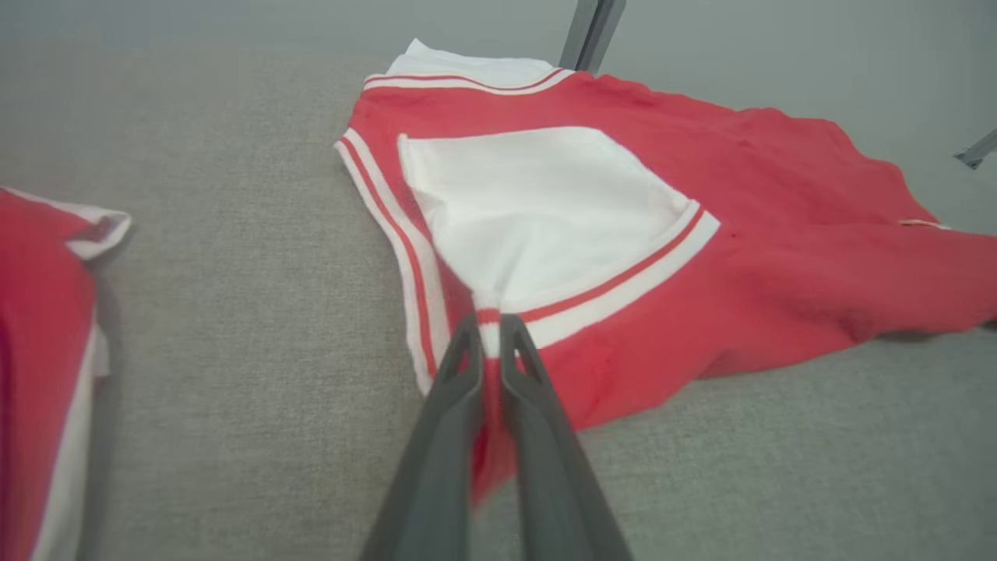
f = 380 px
Prompt: How far does the camera sit from the garment @ (x=697, y=244)?
Response: 0.176 metres.

Prompt: How far away does the white fabric @ (x=548, y=209) sit from the point where this was shot?
Response: 0.169 metres.

Prompt: The white fabric @ (x=548, y=209): how wide?
Response: 0.126 metres.

